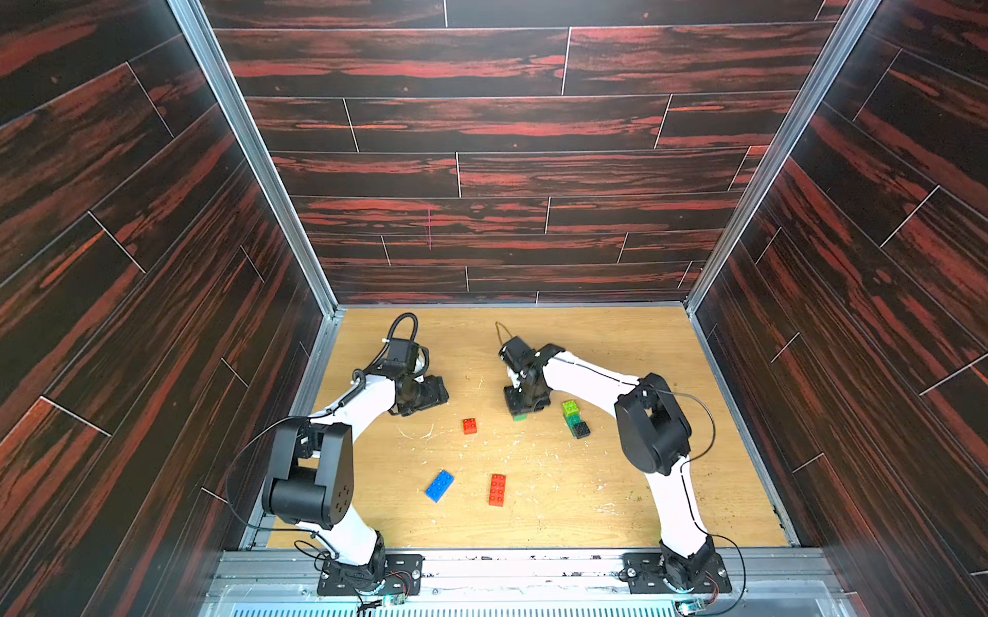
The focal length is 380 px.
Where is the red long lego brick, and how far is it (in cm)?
(496, 497), 83.4 cm
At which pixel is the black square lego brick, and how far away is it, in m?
(581, 430), 0.916 m
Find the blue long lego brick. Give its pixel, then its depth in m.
(442, 482), 0.852 m
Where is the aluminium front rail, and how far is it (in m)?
(254, 583), 0.747 m
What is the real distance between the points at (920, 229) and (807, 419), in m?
0.404
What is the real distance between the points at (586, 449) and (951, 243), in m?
0.702
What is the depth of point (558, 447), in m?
0.923
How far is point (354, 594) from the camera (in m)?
0.727
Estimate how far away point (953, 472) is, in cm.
54.8
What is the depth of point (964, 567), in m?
0.543
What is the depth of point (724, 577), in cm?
74.3
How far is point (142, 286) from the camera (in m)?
0.597
